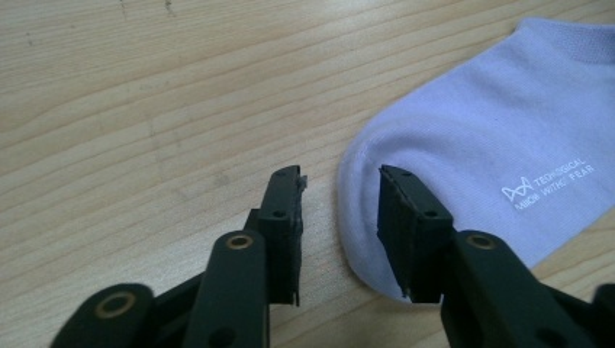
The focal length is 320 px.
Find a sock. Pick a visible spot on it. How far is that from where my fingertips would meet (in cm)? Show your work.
Where the fingertips would meet: at (321, 160), depth ≈ 10.8 cm
Sock: at (501, 132), depth ≈ 13.1 cm
Forward = object depth - fingertip depth = 13.1 - 10.8 = 2.3 cm
Right of the fingertips ≈ 7.6 cm
Down from the fingertips ≈ -1.3 cm
Distance = √(forward² + right² + down²) = √(2.3² + 7.6² + (-1.3)²) = 8.0 cm
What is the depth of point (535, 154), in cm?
12.9
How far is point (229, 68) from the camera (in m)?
0.143
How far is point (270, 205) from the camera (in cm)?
7.8
